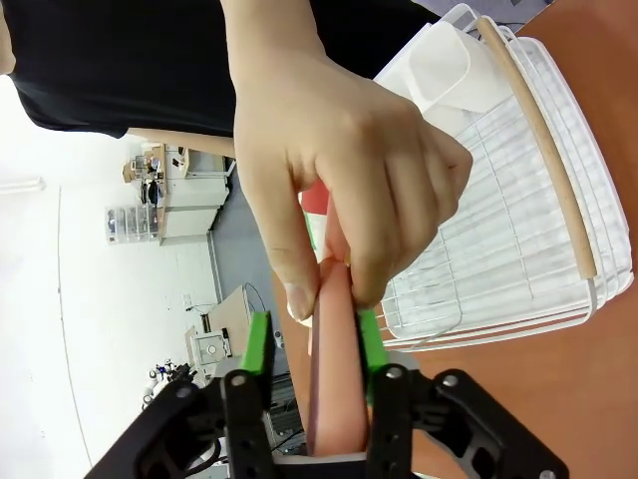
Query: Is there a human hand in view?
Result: Yes, a person's hand is reaching in and holding something at the gripper.
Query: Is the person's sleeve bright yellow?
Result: No, the person's clothing is black.
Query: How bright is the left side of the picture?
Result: It is very bright, with the white wall looking washed out.
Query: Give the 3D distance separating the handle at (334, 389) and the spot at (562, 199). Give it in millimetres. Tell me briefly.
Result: About 224 millimeters.
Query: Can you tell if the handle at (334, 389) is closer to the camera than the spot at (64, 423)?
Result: yes
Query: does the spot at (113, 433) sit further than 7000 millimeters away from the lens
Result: no
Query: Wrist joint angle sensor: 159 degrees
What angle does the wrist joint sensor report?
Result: 159 degrees
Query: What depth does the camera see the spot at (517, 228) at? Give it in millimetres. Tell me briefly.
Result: It's roughly 403 millimeters from the lens.
